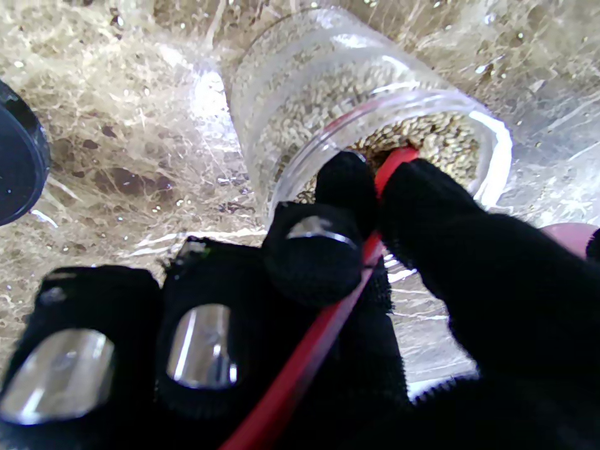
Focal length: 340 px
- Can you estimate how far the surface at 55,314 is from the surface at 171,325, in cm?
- 2.0 cm
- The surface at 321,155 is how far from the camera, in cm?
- 9.5 cm
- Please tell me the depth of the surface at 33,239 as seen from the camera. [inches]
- 7.3 in
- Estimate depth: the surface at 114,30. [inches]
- 5.1 in
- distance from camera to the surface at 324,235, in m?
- 0.067 m
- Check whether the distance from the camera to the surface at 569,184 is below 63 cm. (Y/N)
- Y
